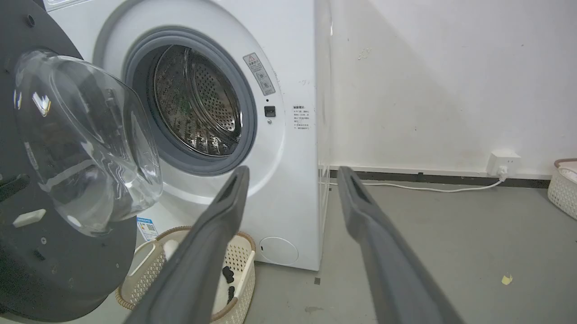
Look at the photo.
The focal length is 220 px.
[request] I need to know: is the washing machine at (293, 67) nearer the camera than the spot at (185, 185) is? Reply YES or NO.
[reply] YES
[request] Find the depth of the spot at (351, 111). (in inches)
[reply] 36.1 inches
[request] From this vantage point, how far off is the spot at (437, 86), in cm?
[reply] 80.1 centimeters
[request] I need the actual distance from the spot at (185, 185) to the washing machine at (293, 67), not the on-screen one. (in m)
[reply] 0.430 meters
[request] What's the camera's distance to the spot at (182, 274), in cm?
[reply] 6.1 centimeters
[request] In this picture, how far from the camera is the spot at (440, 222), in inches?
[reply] 30.1 inches
